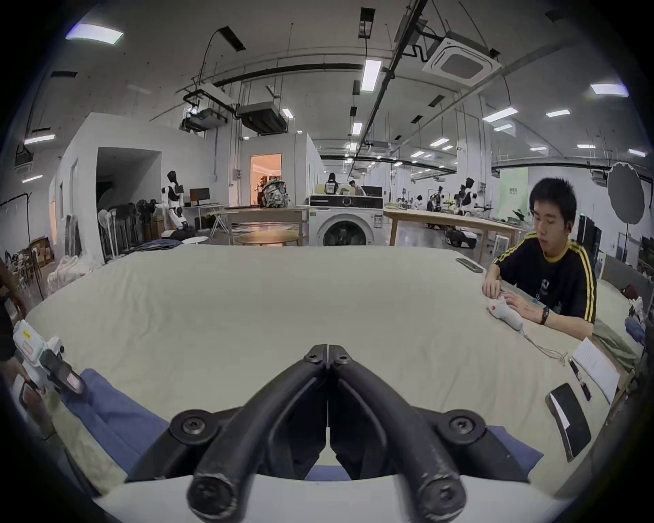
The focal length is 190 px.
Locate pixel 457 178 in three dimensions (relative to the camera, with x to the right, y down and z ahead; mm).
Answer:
(4542, -2876, 5320)

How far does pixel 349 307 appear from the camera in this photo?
0.472 m

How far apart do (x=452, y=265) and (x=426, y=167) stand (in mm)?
8014

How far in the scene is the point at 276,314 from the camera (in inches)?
17.13

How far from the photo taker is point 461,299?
1.597ft

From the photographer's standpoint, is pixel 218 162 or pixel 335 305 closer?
pixel 335 305

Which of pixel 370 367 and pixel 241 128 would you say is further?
pixel 241 128

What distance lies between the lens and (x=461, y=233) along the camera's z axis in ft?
11.371

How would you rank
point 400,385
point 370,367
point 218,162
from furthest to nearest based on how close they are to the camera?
1. point 218,162
2. point 370,367
3. point 400,385

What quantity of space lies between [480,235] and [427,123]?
5.187m

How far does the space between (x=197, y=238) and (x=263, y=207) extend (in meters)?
0.860

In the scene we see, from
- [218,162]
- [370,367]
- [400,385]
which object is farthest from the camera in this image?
[218,162]

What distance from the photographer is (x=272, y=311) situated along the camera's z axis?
44.7cm

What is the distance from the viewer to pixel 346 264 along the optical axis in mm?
772

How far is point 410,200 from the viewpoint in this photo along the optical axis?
23.930 ft

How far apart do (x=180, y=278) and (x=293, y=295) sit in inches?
17.63

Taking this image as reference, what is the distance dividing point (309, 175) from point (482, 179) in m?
6.033

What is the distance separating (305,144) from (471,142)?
221.69 inches

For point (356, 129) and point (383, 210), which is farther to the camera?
point (356, 129)

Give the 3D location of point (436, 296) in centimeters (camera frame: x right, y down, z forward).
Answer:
(32.7, 10.4, 51.2)

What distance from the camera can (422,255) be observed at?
2.966 ft

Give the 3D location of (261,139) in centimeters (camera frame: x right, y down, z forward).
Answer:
(-224.8, -418.0, 556.2)

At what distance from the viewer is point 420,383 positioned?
0.245 meters
